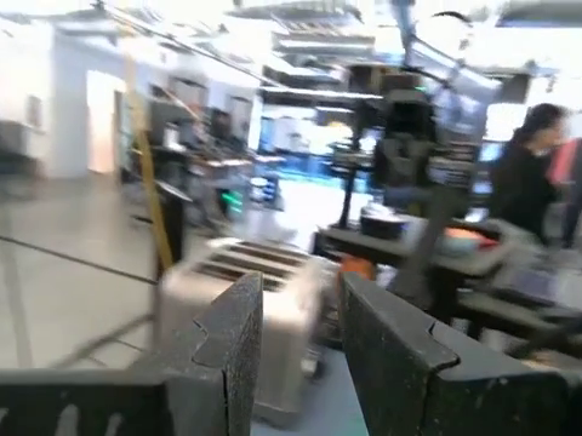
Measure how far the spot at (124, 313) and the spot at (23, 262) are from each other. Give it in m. 1.25 m
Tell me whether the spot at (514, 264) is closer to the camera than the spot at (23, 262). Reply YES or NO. YES
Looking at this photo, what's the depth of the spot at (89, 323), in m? 2.36 m
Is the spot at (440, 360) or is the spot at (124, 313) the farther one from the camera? the spot at (124, 313)
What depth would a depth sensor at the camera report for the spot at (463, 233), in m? 1.02 m
